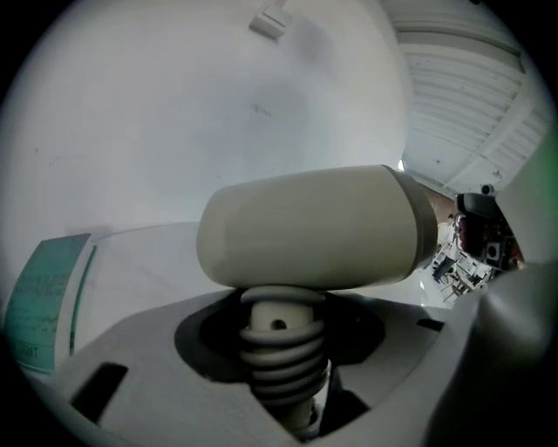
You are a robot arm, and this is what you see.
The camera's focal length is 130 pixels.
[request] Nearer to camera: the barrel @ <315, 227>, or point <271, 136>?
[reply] The barrel @ <315, 227>
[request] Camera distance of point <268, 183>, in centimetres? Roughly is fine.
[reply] 8 cm
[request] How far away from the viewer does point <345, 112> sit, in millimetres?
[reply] 427 mm
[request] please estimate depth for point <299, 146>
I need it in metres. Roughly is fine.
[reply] 0.40 m
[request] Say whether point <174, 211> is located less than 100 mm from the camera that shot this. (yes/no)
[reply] No
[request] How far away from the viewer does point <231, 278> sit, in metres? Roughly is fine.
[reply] 0.09 m
